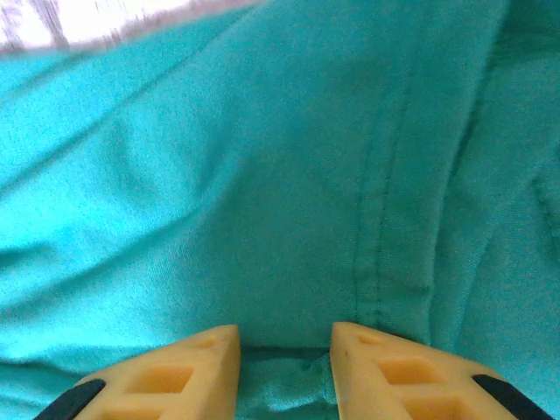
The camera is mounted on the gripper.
What distance is the shirt at pixel (263,201) from the camera at? A rough figure will do.
~9 centimetres
What distance is the surface at (25,379) from the camera at? A rough figure will do.
~10 centimetres
What distance is the surface at (402,23) from the camera at? A rough figure will do.
~8 centimetres
What distance is the surface at (109,67) from the camera at? A rough figure will do.
~10 centimetres
What distance is the surface at (210,350) from the camera at? A rough figure will do.
~7 centimetres
What distance is the surface at (526,23) from the camera at? A rough figure will do.
~8 centimetres
Determine the distance from the surface at (402,23) to the surface at (347,266). A rough figure will do.
~6 centimetres
Along the viewing direction, how far away is the surface at (347,266)? A rough figure will do.
~9 centimetres
